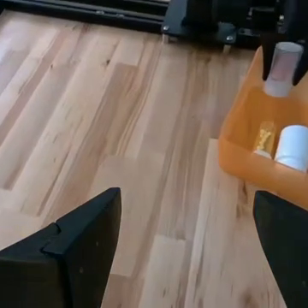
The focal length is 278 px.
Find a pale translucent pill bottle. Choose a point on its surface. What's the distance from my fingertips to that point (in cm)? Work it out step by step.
Where the fingertips would meet: at (192, 204), depth ≈ 11.0 cm
Pale translucent pill bottle: at (284, 69), depth ≈ 33.2 cm
Forward = object depth − fingertip depth = 33.2 − 11.0 = 22.2 cm
Right of the fingertips ≈ 13.2 cm
Down from the fingertips ≈ -12.3 cm
Total distance = √(forward² + right² + down²) = √(22.2² + 13.2² + (-12.3)²) = 28.6 cm
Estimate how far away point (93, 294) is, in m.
0.08
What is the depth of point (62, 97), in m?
0.41
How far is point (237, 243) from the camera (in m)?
0.31
